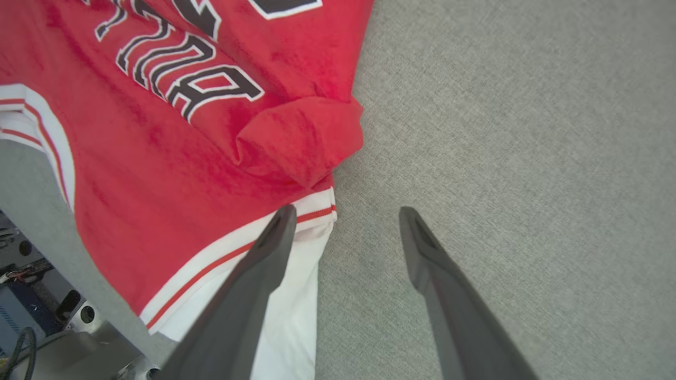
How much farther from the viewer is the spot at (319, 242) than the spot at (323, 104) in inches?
1 inch
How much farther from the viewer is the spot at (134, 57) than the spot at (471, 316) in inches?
4 inches
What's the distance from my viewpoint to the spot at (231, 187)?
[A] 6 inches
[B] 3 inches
[A] 6 inches
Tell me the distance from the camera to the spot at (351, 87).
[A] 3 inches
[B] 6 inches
[B] 6 inches
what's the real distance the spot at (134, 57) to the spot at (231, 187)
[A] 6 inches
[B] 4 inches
[B] 4 inches
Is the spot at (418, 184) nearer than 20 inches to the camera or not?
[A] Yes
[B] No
[A] Yes
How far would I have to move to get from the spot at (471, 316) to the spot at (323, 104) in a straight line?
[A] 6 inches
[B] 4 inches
[B] 4 inches
